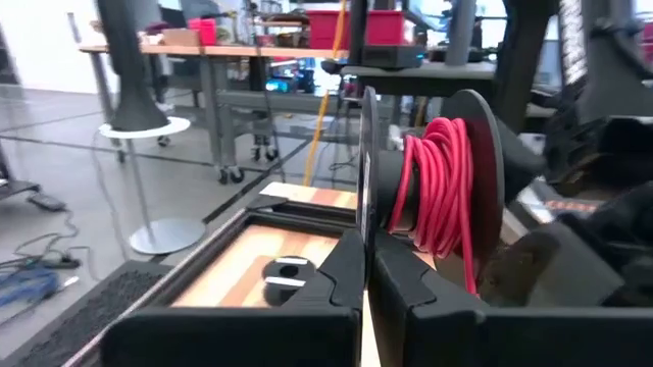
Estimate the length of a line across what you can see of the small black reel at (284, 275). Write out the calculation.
Physical size ≈ 6.5 cm
Edges: (264, 295), (302, 258)
Apparent size = √((302 − 264)² + (295 − 258)²) = 53 px
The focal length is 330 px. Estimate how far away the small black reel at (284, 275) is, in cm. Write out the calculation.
Distance = focal length × physical size / apparent size = 330 × 6.5 / 53 = 40.5 cm
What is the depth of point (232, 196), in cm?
237.6
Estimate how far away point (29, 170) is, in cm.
265.9
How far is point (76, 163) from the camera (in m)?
2.849
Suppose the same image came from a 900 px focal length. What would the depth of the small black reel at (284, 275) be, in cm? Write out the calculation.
Distance = focal length × physical size / apparent size = 900 × 6.5 / 53 = 110.4 cm
